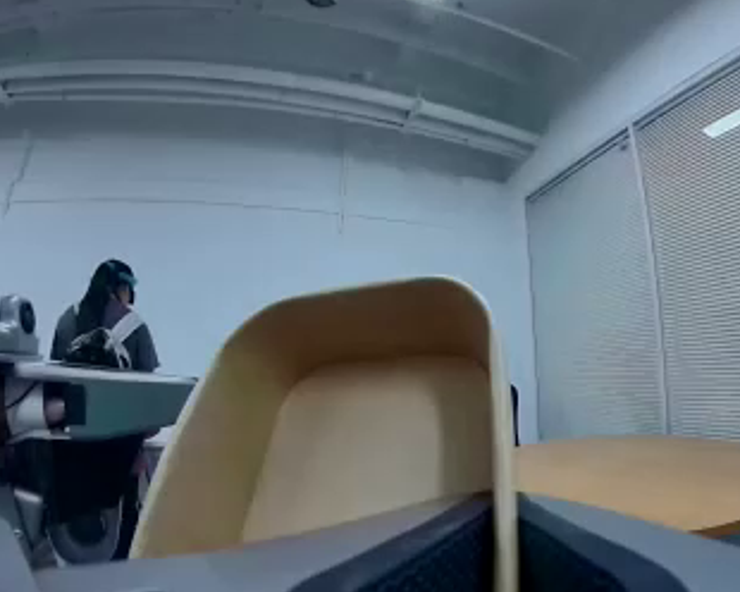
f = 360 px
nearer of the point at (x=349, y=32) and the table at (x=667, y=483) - The table at (x=667, y=483).
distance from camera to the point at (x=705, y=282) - 3.6ft.
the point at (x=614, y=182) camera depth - 5.6ft.
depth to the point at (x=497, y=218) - 9.4ft.
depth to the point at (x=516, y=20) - 7.5ft.
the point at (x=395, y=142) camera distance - 9.6ft.
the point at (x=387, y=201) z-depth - 9.2ft.
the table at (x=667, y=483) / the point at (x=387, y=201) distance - 8.4ft.
